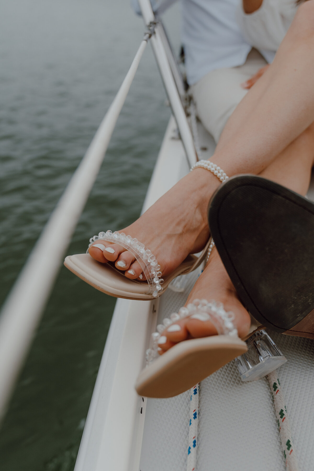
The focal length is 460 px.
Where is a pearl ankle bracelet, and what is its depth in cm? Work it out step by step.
Position in the image: (211, 169)
Opposite edges: (196, 162), (228, 177)
Span in pixels = √((228 - 196)² + (177 - 162)²) = 35 px
Physical span ≈ 6.1 cm
Depth = focal length · physical span / span in pixels = 460 · 6.1 / 35 = 80.2 cm
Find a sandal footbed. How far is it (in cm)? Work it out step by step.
Position in the image: (116, 278)
Opposite edges: (65, 265), (192, 265)
Span in pixels = 192 - 65 = 127 px
Physical span ≈ 18.7 cm
Depth = focal length · physical span / span in pixels = 460 · 18.7 / 127 = 67.7 cm
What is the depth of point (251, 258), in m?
0.590
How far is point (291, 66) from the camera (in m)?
0.809
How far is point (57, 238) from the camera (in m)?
0.436
